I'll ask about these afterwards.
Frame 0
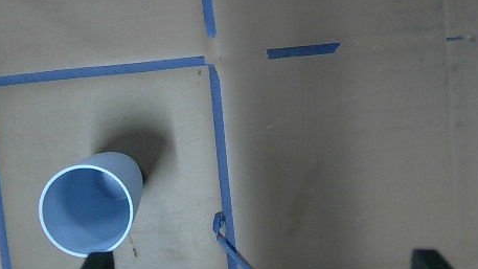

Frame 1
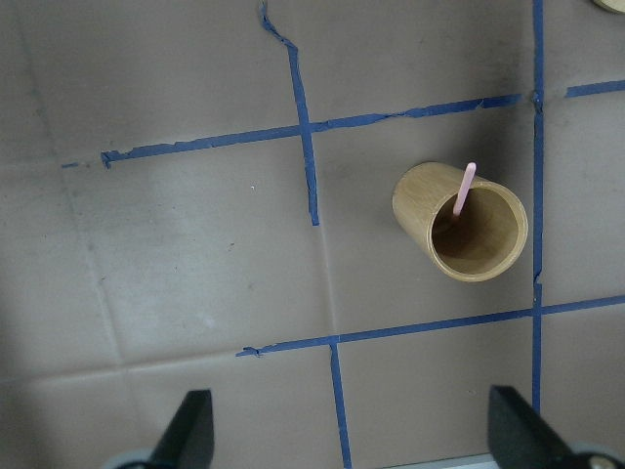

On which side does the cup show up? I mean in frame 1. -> right
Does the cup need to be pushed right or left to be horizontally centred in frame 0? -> right
